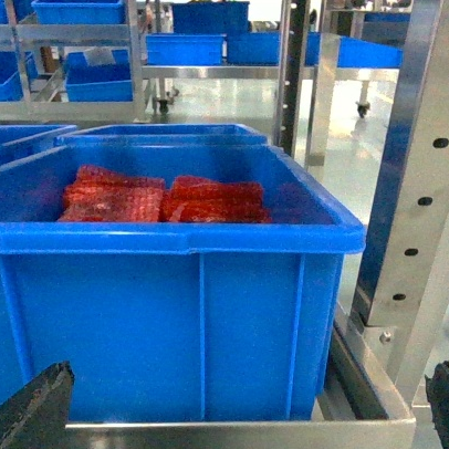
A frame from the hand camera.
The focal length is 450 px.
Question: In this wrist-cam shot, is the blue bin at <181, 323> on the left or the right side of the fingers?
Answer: Left.

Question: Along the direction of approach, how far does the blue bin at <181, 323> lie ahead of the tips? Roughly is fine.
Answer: 17 centimetres.

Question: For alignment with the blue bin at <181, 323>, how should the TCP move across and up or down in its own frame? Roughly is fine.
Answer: 3 centimetres to the left, then 12 centimetres down.

